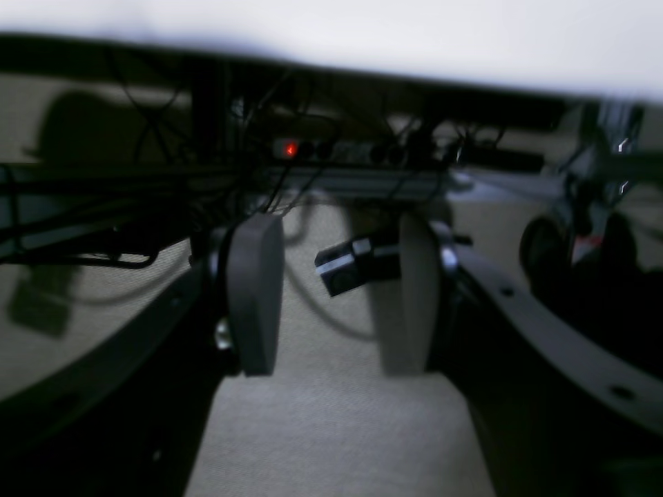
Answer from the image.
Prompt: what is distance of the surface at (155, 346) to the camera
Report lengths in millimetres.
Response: 66mm

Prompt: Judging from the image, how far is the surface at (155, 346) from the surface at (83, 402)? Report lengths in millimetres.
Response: 14mm

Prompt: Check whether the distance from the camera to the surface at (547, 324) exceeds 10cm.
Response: No

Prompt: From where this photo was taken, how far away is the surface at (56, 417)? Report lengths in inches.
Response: 2.0in

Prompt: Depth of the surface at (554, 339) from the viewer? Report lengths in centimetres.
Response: 6.3cm

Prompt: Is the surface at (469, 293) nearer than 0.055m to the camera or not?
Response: No

